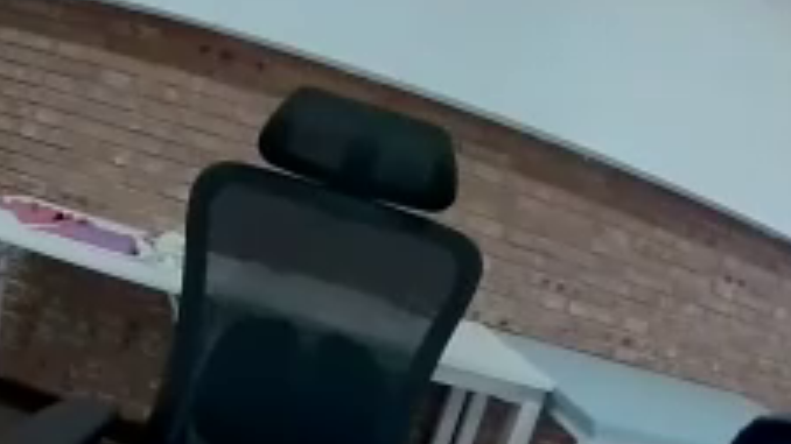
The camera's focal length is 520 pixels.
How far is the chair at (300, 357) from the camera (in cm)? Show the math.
Real size ≈ 42.7 cm
Opposite edges: (175, 321), (424, 394)
Apparent size = √((424 - 175)² + (394 - 321)²) = 259 px
Depth = focal length · real size / apparent size = 520 · 42.7 / 259 = 85.7 cm
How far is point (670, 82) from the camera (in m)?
1.566
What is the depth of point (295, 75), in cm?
157.9
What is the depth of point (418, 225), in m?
0.904
